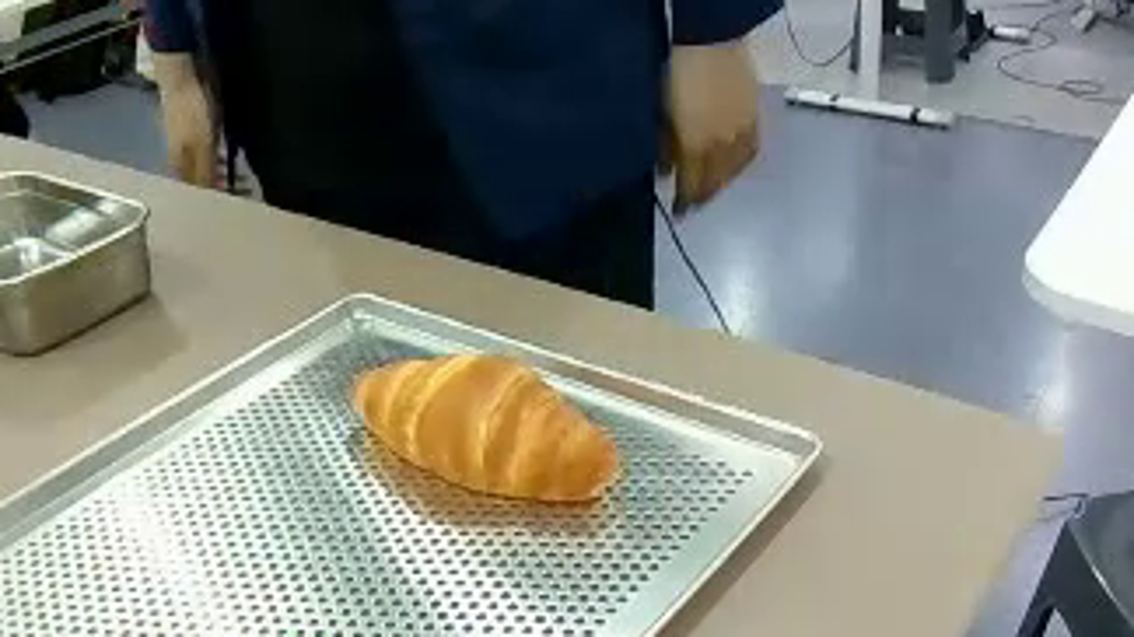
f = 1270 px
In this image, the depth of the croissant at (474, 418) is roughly 57.1 cm.
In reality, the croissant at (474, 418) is 6.0 cm wide.
